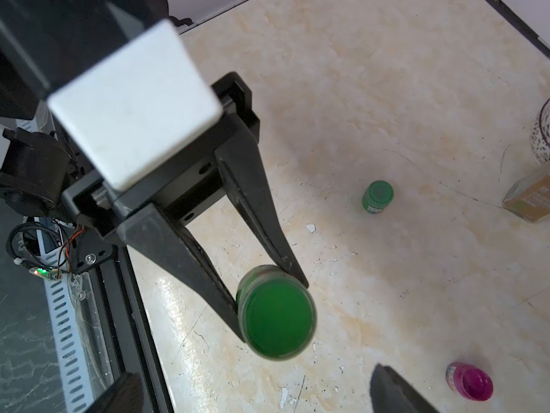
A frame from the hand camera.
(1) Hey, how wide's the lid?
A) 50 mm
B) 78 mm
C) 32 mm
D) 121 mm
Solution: C) 32 mm
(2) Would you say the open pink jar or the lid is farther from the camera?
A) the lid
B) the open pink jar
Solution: B) the open pink jar
